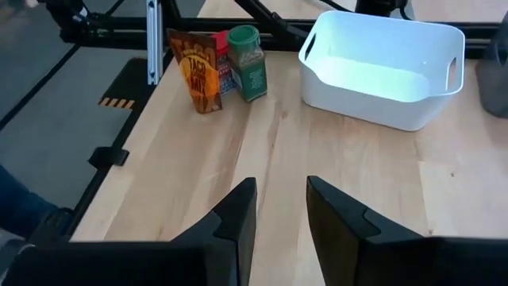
- left/right shift for the red container at pixel (226, 70) (inches; count right as positive): -2.2
- left/right shift for the brown-orange packet at pixel (199, 72) (inches; count right as positive): -3.6
- fingertip advance needed to reach the red container at pixel (226, 70) (inches): 12.7
- the brown-orange packet at pixel (199, 72) vertical displacement from TCP boresight, wrist camera (inches; use signs: + is down): -0.8
- fingertips to the green-lidded jar at pixel (248, 63) (inches): 11.2
